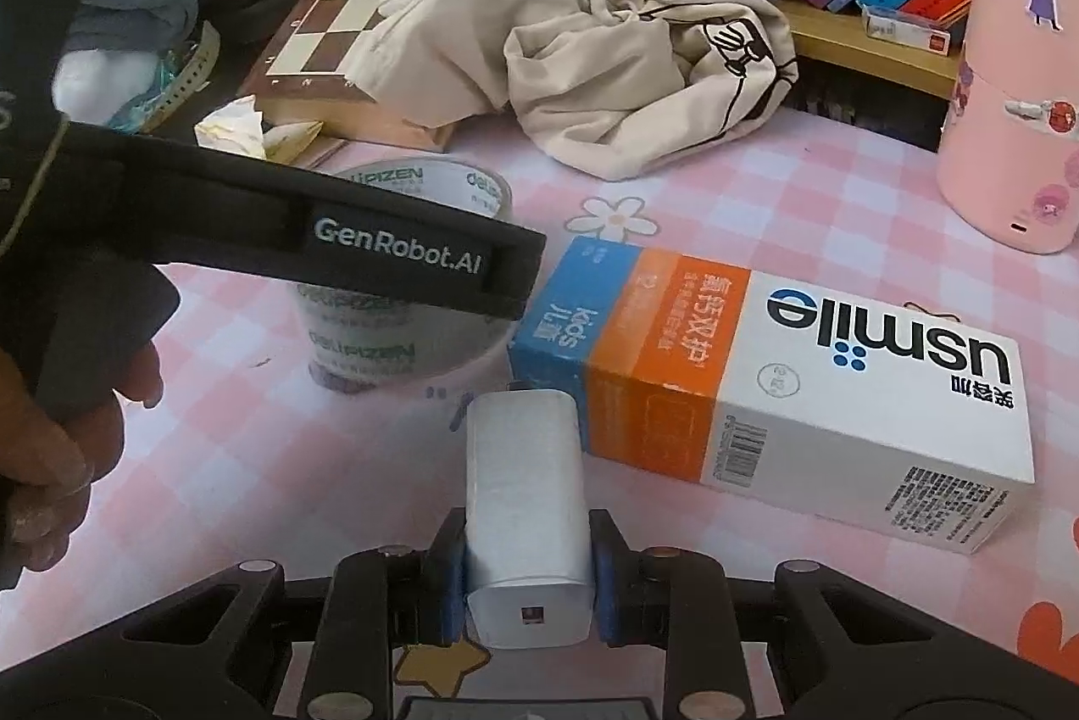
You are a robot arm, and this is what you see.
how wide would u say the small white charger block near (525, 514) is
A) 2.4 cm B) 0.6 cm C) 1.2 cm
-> A
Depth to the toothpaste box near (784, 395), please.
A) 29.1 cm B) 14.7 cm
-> B
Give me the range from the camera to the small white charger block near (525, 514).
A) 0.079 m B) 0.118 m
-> B
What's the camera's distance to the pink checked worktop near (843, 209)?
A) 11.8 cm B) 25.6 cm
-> B
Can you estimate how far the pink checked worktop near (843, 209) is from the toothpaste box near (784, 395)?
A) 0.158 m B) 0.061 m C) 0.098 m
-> A
